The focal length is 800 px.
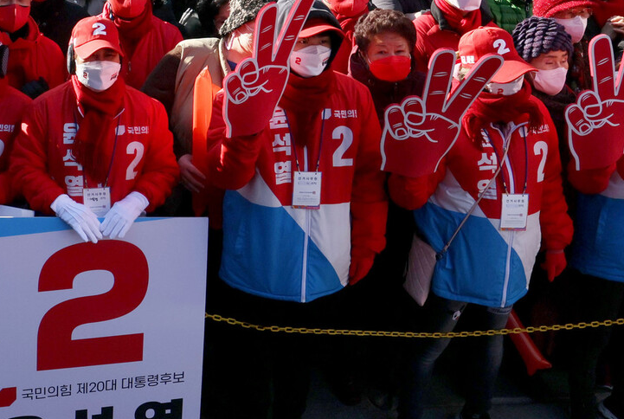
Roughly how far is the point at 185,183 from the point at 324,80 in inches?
33.0

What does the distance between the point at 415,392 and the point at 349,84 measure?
150 cm

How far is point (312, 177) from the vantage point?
3312 mm

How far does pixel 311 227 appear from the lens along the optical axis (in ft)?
11.0

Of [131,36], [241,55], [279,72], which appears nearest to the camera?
[279,72]

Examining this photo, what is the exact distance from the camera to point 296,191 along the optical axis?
130 inches

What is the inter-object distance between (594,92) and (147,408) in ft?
7.63

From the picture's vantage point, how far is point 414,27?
153 inches

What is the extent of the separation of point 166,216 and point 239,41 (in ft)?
2.70

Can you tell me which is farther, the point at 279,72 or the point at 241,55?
the point at 241,55

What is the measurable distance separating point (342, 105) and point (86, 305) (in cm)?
133

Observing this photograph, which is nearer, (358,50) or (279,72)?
(279,72)

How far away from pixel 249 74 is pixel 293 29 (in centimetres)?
22

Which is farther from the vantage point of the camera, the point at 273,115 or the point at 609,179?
the point at 609,179

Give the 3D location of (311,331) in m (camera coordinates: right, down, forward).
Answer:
(0.00, 0.53, 3.49)

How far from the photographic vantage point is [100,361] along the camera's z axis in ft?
10.6

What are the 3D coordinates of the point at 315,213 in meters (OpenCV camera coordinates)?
(0.01, 0.02, 3.35)

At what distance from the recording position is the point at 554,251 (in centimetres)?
376

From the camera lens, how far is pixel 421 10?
4902mm

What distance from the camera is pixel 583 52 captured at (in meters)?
4.40

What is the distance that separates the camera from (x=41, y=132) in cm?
330

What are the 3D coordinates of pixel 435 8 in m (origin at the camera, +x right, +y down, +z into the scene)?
(0.67, -1.09, 4.29)

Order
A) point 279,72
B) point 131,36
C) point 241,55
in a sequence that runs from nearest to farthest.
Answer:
point 279,72 → point 241,55 → point 131,36
